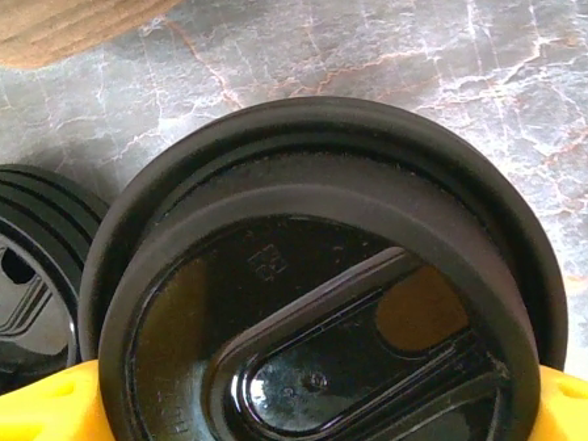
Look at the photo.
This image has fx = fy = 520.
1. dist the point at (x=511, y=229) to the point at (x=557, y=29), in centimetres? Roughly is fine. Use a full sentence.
Going straight from the point at (x=511, y=229) to the point at (x=557, y=29) covers 13 cm.
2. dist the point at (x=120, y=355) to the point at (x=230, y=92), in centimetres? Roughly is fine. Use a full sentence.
Going straight from the point at (x=120, y=355) to the point at (x=230, y=92) covers 14 cm.
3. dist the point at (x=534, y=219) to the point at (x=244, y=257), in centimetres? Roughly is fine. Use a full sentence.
Going straight from the point at (x=534, y=219) to the point at (x=244, y=257) covers 5 cm.
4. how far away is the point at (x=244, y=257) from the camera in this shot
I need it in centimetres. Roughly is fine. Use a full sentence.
The point at (x=244, y=257) is at a depth of 8 cm.
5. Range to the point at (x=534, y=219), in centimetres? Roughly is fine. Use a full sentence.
The depth of the point at (x=534, y=219) is 8 cm.
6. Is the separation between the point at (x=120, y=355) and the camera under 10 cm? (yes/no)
yes
